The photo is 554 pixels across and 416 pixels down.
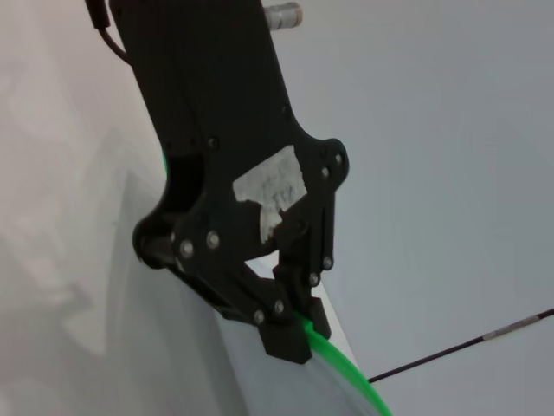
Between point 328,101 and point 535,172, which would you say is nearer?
point 535,172

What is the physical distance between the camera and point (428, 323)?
44.4 centimetres

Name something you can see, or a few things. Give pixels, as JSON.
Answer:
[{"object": "zipper", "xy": [346, 368]}]

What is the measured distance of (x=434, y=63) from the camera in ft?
1.473

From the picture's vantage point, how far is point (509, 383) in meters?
0.401

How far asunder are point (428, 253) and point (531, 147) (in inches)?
4.56

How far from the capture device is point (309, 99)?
1.754 feet

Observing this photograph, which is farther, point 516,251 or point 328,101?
point 328,101

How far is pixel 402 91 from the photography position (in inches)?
18.43

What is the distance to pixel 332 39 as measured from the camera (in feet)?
1.696

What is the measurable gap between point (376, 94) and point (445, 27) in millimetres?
80

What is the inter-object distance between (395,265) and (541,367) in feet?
0.447

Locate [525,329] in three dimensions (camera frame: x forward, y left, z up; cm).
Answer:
(39.6, -18.1, -9.0)

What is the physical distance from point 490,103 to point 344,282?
0.202 metres

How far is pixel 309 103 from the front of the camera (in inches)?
21.04

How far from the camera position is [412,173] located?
45.9 cm

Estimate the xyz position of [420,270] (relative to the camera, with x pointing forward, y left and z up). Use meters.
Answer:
(0.451, -0.118, -0.053)
